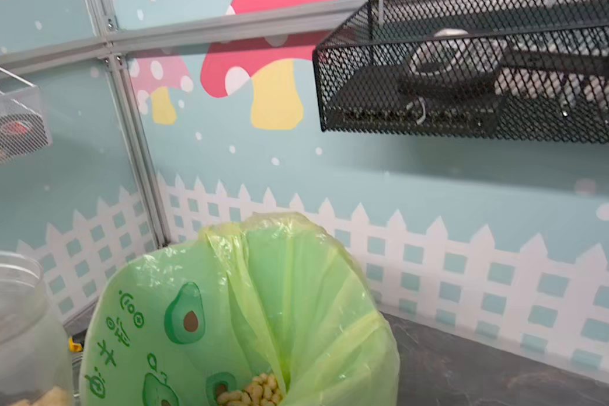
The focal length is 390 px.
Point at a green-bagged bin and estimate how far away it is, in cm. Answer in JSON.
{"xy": [237, 305], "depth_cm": 42.1}
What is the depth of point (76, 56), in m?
0.721
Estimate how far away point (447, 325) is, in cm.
64.8
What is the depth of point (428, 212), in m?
0.586
